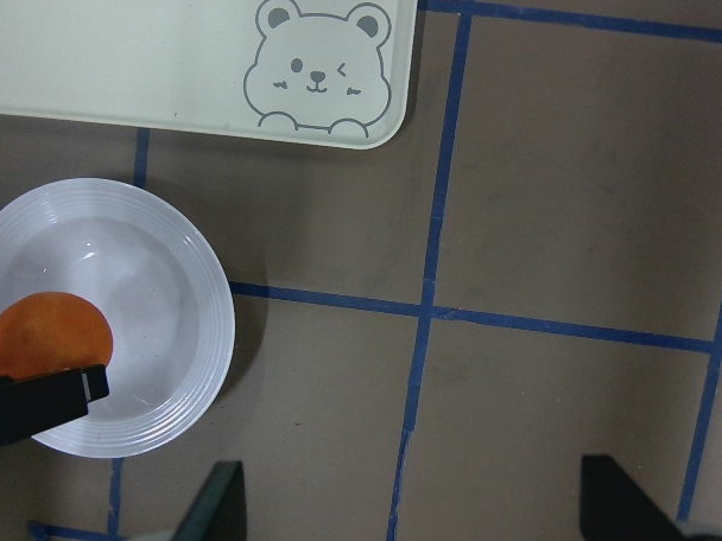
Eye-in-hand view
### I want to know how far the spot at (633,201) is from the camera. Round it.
roughly 43 cm

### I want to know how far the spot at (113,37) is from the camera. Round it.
roughly 44 cm

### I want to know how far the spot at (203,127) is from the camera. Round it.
roughly 44 cm

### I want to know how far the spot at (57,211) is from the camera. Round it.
roughly 43 cm

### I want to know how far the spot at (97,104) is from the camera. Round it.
roughly 45 cm

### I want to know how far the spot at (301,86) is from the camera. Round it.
roughly 43 cm

